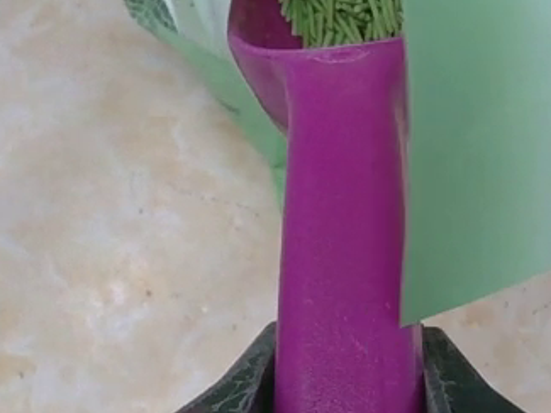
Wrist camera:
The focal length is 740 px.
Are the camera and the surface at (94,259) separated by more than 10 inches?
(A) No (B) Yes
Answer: B
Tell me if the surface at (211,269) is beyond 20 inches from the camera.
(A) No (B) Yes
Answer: A
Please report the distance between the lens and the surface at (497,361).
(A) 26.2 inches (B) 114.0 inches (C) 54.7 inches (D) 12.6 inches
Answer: D
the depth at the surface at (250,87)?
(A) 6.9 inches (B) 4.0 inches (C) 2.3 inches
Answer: A
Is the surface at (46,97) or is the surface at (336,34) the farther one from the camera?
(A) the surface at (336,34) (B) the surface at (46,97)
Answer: B
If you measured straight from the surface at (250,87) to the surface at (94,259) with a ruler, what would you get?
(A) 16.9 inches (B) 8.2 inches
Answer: B
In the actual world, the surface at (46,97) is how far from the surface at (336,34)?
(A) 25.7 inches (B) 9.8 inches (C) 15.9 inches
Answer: B
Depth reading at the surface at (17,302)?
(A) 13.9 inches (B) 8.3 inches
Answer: A
